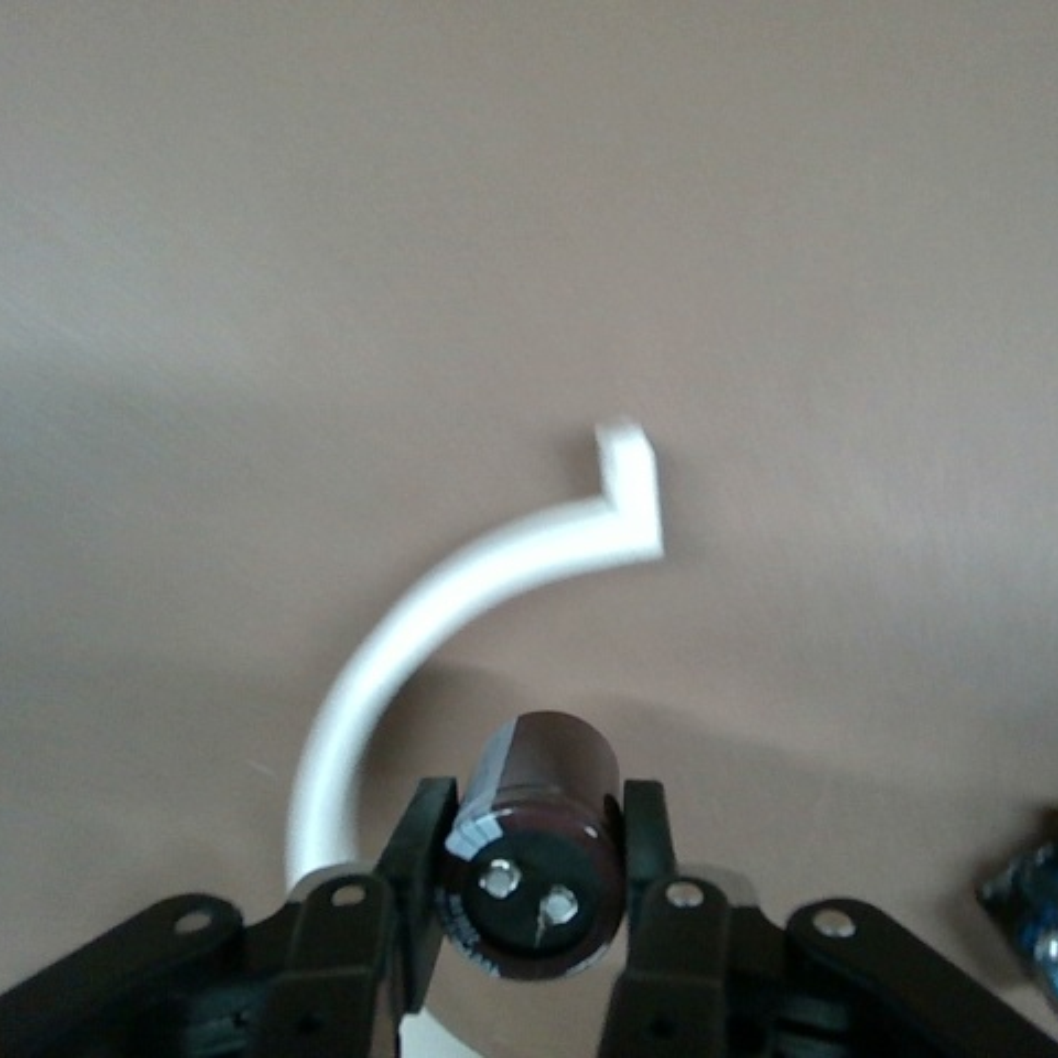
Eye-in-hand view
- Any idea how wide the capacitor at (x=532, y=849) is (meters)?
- 0.027 meters
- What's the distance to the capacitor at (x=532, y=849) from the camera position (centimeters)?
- 13.1 centimeters
